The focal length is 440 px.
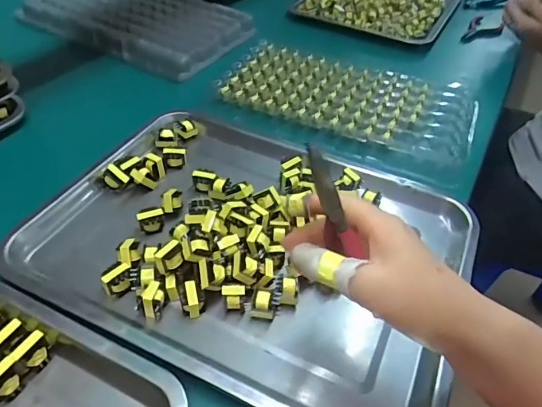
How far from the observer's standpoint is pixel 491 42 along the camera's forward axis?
77.8cm

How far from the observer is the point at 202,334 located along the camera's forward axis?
362mm

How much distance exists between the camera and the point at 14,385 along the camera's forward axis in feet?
1.020

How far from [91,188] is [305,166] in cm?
23.4

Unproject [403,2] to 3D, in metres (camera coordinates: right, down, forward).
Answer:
(0.254, -0.387, 0.845)

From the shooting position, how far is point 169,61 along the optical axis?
0.650m

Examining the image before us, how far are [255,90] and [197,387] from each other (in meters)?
0.418

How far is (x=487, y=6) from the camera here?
91.7 cm

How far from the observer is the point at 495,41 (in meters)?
0.783

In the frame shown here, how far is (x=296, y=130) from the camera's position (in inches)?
22.33

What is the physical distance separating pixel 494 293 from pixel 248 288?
124.4 centimetres

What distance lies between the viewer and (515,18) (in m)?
0.711

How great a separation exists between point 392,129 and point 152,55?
14.57 inches

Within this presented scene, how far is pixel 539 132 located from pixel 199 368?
0.812 metres

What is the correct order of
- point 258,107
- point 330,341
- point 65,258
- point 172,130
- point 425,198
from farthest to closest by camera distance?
point 258,107 > point 172,130 > point 425,198 > point 65,258 > point 330,341

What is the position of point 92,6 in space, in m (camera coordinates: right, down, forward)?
(-0.301, -0.333, 0.741)

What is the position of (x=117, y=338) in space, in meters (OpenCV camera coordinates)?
(-0.115, 0.101, 0.329)

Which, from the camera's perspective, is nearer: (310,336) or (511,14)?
(310,336)

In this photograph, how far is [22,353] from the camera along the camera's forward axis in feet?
1.040

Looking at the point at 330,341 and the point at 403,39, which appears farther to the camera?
the point at 403,39

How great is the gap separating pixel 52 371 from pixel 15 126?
342mm

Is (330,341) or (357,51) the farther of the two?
(357,51)

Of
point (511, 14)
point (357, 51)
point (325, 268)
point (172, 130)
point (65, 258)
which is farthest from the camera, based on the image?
point (357, 51)
